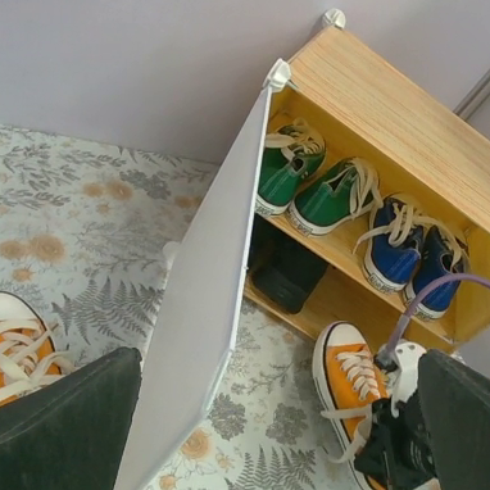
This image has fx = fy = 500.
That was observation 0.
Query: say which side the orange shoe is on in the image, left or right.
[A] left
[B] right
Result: A
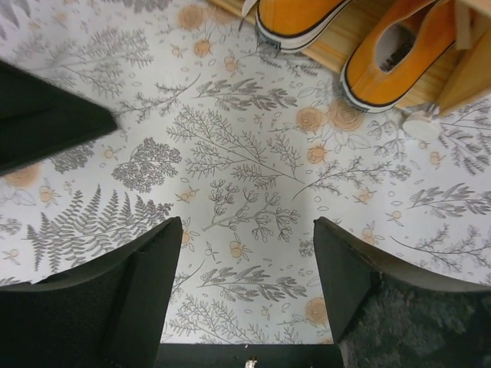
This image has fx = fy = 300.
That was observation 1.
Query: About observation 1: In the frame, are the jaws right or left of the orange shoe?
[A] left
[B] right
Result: A
